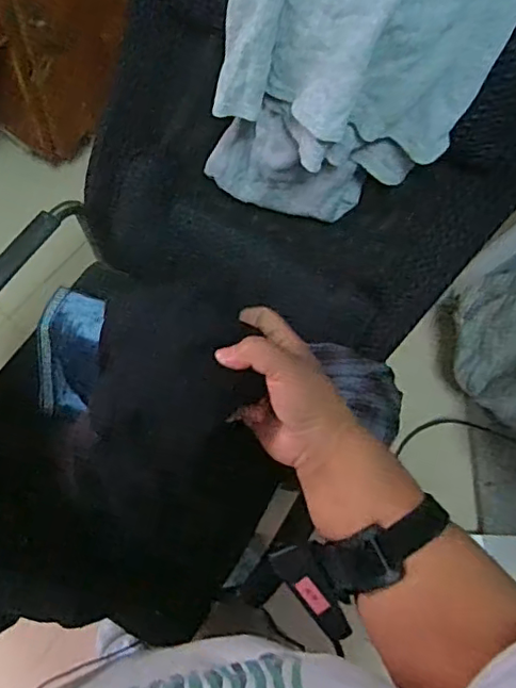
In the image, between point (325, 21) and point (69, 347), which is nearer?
point (325, 21)

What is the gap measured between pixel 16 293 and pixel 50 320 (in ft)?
1.739

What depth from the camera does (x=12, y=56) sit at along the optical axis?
1039 mm

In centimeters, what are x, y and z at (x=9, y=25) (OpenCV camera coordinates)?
(-43.8, -56.4, 95.4)

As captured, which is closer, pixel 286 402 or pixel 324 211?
pixel 286 402

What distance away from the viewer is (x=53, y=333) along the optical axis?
3.095 feet

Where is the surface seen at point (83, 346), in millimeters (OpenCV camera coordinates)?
(-293, 2, 950)

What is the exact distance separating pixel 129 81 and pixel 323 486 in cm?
55.3

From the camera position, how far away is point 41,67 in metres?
1.088

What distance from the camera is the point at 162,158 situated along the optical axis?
76.6 centimetres

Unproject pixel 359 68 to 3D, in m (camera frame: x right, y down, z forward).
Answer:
(0.075, -0.215, 0.466)

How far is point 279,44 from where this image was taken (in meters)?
0.509

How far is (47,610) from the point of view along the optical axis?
2.870 ft

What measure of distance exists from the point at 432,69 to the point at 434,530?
0.360 meters

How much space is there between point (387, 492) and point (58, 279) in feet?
3.945

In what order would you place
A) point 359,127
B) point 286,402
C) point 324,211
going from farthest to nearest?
1. point 324,211
2. point 359,127
3. point 286,402

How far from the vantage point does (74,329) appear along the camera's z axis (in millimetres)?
947

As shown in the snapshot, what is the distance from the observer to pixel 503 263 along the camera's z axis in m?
1.334

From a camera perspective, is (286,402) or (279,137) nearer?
(286,402)

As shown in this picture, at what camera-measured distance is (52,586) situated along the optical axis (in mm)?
887

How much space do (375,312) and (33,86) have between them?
832 millimetres

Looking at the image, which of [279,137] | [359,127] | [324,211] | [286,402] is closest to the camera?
[286,402]

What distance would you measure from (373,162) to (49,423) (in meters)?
0.644
